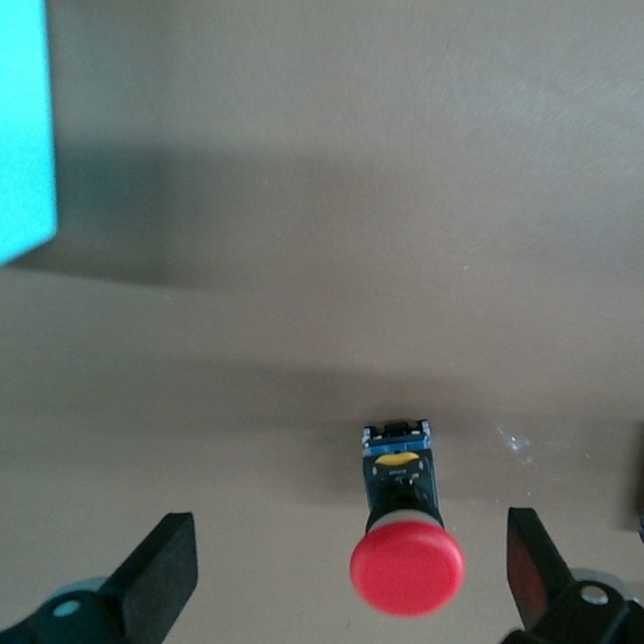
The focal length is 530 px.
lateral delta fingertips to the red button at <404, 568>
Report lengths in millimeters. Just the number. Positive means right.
+16

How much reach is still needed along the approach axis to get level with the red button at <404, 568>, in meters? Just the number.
0.006

